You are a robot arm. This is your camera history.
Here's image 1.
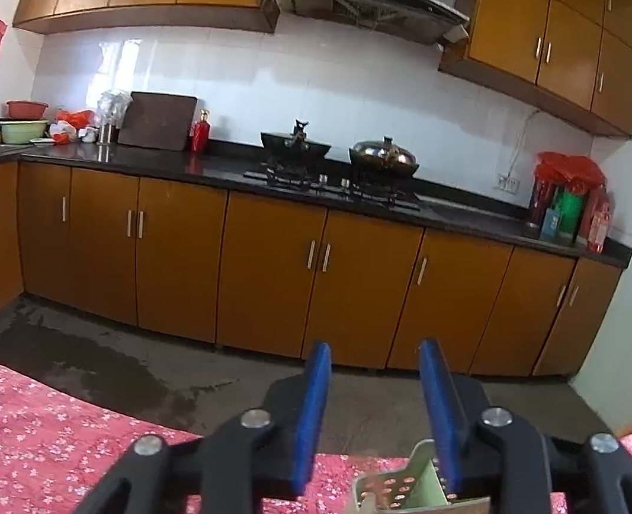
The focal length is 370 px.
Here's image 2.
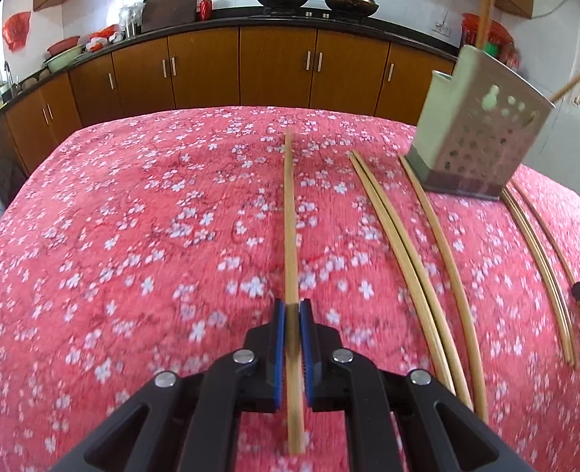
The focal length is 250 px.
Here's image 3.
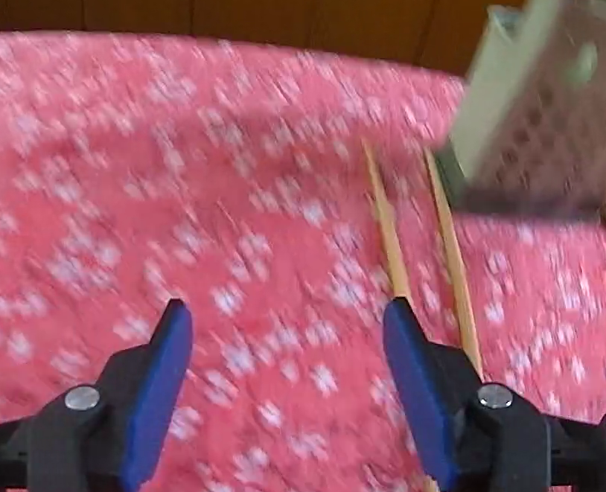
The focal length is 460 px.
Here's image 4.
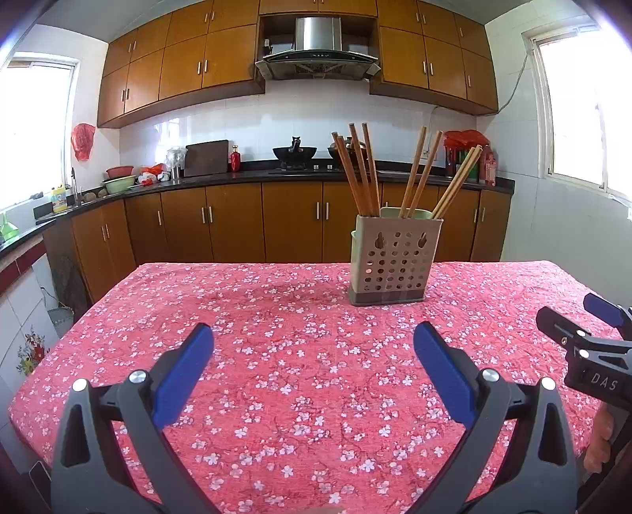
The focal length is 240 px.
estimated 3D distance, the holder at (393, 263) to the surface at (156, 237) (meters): 1.75
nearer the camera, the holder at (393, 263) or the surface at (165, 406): surface at (165, 406)
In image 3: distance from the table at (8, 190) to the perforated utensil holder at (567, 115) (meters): 0.30
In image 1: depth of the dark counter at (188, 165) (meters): 1.41
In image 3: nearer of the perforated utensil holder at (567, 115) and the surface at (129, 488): surface at (129, 488)
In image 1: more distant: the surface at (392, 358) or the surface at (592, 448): surface at (392, 358)
